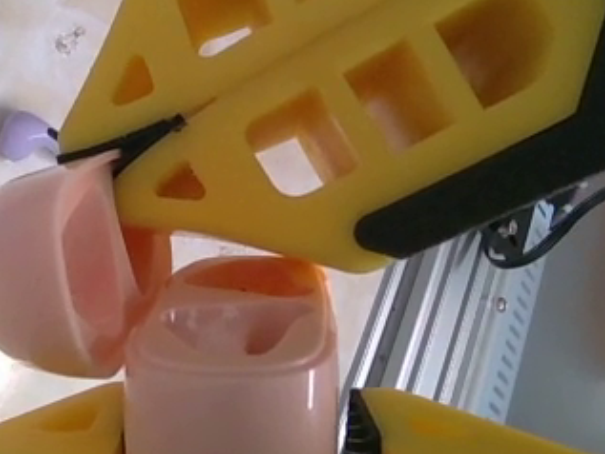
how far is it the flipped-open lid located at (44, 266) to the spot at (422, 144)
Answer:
Roughly 4.1 cm
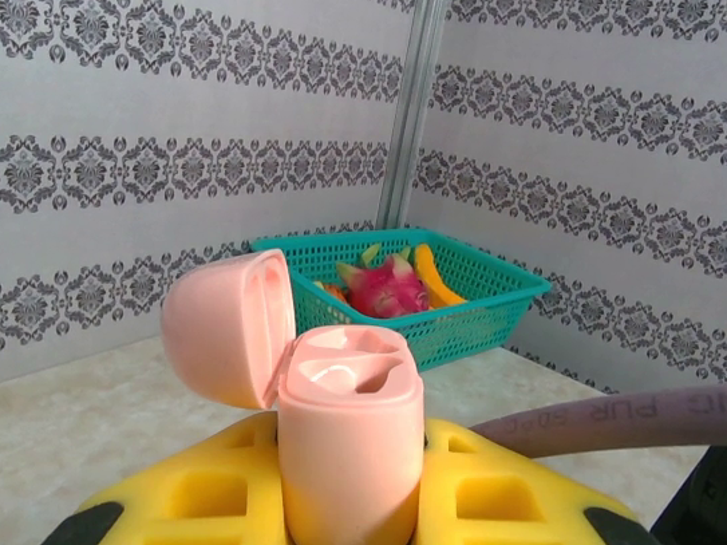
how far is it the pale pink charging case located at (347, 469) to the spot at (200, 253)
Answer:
Roughly 61.1 cm
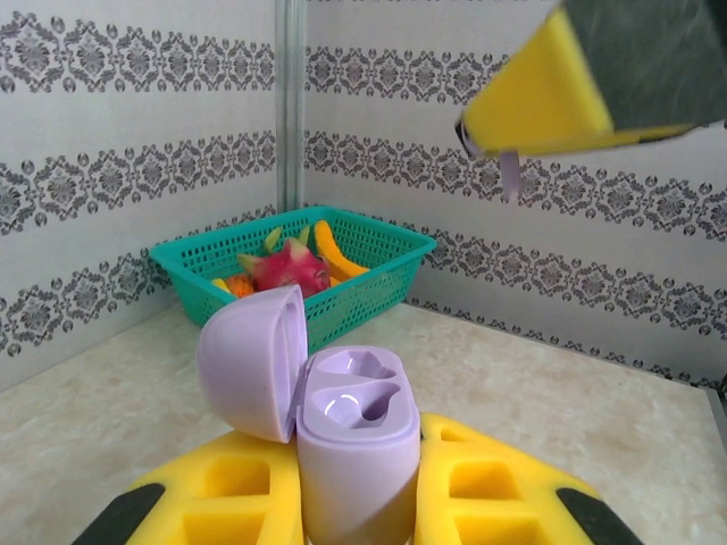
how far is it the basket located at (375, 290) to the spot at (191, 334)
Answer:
Roughly 25.7 cm
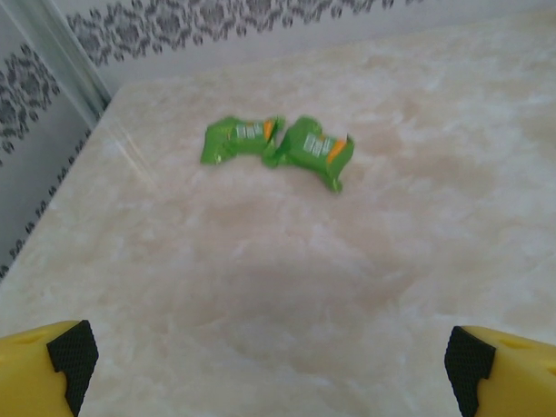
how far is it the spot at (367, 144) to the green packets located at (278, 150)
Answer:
Roughly 8.3 cm
